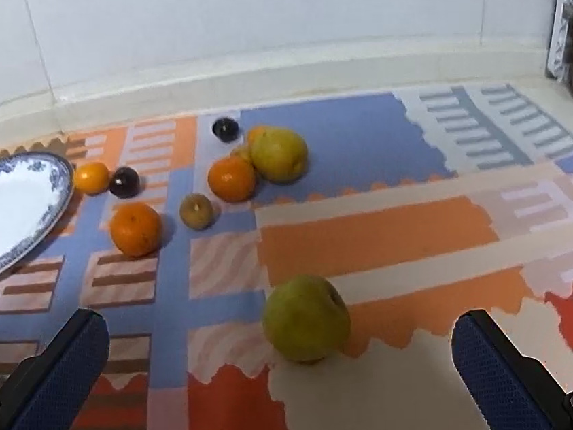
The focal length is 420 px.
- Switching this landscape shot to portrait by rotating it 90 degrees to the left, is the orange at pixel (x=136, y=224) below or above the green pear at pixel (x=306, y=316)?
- below
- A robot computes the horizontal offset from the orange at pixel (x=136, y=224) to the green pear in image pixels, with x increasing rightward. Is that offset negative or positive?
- positive
